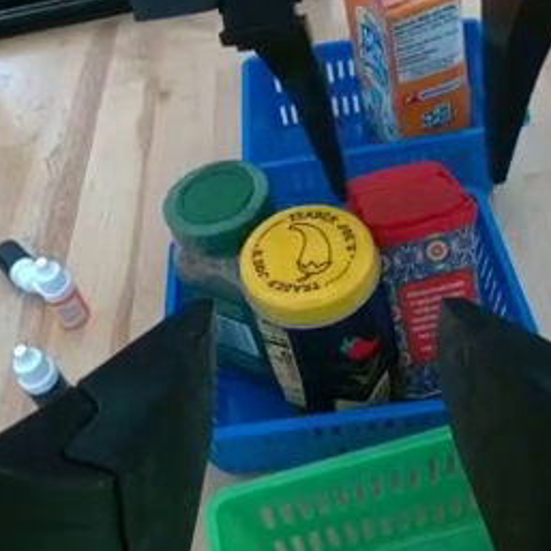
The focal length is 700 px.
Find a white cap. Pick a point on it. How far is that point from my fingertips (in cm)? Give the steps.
Where the fingertips would meet: at (324, 330), depth ≈ 10.9 cm
White cap: at (35, 367), depth ≈ 32.5 cm
Forward = object depth - fingertip depth = 32.5 - 10.9 = 21.6 cm
Right of the fingertips ≈ -11.4 cm
Down from the fingertips ≈ 5.5 cm
Straight-line distance = sqrt(forward^2 + right^2 + down^2) = sqrt(21.6^2 + (-11.4)^2 + 5.5^2) = 25.0 cm
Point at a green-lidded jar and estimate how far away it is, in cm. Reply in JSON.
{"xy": [217, 204], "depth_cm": 27.5}
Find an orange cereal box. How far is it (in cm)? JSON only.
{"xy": [404, 9], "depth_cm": 33.1}
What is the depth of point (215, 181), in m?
0.287
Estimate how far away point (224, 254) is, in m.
0.268
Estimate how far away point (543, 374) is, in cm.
7.8
